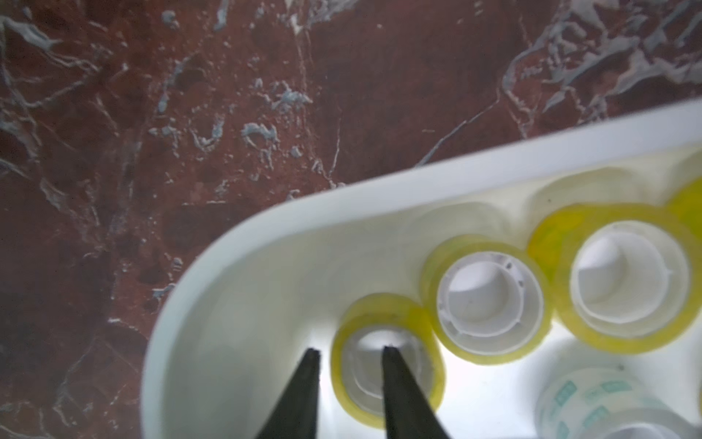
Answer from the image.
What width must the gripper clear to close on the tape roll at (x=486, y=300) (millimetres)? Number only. 42
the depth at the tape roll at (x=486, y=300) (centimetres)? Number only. 10.3
